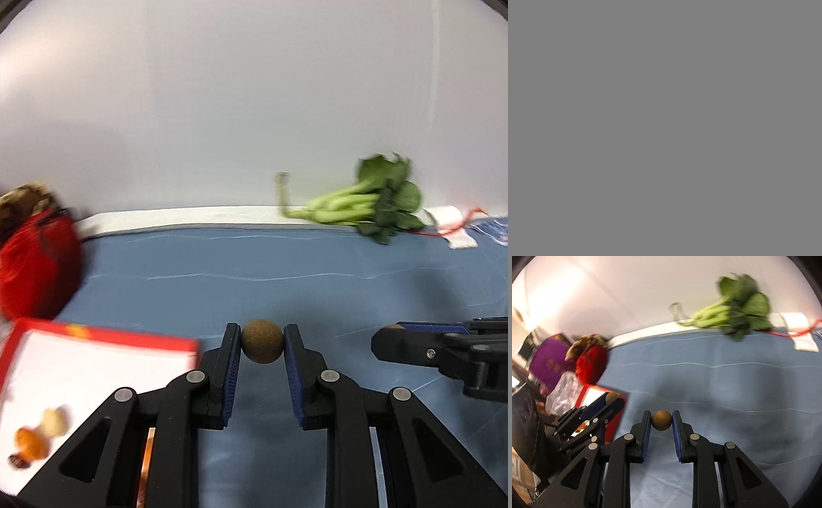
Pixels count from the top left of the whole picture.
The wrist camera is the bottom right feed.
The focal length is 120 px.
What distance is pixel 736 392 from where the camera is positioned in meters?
0.15

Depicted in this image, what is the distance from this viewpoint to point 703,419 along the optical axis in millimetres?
166

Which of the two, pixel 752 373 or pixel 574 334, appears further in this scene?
pixel 574 334

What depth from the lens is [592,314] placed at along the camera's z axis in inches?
14.91

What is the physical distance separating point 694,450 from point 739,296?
228 millimetres

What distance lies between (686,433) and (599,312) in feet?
1.62

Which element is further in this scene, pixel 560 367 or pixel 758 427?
pixel 560 367

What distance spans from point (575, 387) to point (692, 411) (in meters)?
0.49

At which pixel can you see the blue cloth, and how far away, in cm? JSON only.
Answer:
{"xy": [724, 392], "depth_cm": 16.3}

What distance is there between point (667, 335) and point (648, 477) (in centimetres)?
32.3

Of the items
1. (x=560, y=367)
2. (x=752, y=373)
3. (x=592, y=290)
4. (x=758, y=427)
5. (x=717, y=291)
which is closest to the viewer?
(x=758, y=427)

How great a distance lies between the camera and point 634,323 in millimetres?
376

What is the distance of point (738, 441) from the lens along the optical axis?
12.0 centimetres

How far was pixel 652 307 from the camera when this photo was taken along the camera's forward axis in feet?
0.95

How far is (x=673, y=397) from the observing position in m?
0.21

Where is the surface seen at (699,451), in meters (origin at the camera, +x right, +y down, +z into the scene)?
(0.024, 0.042, 0.062)

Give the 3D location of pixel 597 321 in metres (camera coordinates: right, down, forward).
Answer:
(-0.275, -0.269, 0.414)

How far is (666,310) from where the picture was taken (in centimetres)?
28.5
